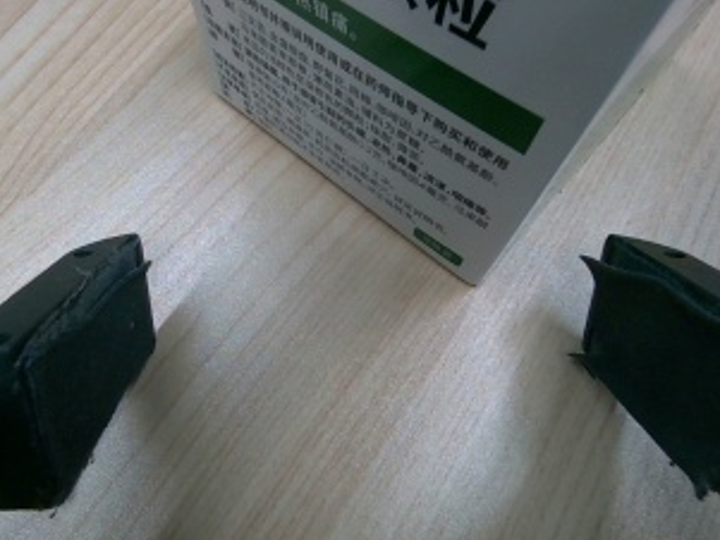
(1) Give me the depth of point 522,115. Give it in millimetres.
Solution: 66
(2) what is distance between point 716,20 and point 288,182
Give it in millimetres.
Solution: 122
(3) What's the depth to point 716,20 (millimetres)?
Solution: 142
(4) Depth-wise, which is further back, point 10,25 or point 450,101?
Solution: point 10,25
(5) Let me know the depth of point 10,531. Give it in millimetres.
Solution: 83
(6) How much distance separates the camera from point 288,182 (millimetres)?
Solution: 115
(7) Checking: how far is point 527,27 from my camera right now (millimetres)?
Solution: 57
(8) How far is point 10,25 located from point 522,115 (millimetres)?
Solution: 136
